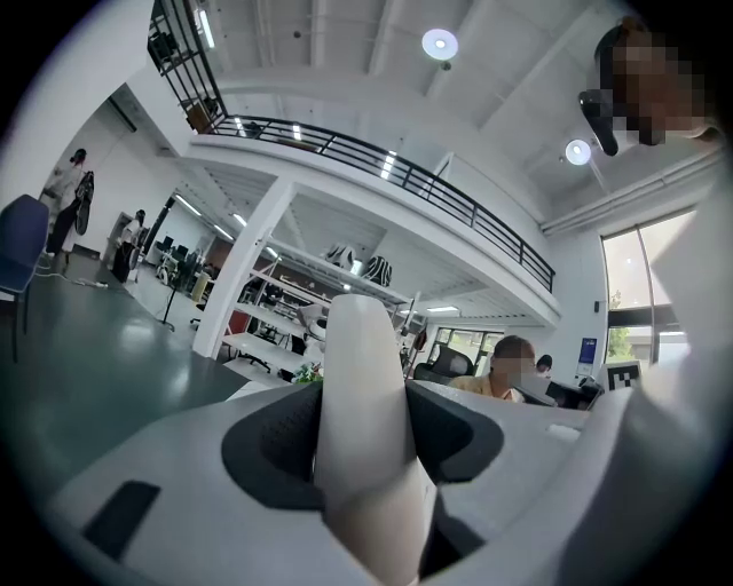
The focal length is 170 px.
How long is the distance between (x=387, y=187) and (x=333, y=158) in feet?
3.253

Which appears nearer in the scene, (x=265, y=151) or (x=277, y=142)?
(x=265, y=151)

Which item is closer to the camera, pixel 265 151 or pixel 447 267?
pixel 265 151

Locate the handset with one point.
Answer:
(361,390)

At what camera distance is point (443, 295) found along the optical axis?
3.683m

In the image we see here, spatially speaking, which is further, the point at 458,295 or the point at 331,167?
the point at 458,295

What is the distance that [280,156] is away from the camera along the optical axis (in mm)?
1770

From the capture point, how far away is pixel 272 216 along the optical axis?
1805 mm

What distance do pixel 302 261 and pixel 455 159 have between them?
3595 millimetres

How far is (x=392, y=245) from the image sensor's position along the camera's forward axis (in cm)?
288.5

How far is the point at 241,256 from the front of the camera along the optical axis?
5.375 ft

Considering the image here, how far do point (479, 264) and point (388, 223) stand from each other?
4.460 ft

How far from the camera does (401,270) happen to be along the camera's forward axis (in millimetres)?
3692

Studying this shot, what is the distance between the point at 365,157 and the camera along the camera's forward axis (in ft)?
8.045

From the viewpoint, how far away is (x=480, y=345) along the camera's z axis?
168.82 inches

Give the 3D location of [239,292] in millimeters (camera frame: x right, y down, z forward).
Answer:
(-1426, -19, 1738)

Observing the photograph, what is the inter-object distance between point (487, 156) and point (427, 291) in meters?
3.493

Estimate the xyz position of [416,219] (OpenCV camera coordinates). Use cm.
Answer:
(65.4, -93.9, 200.7)
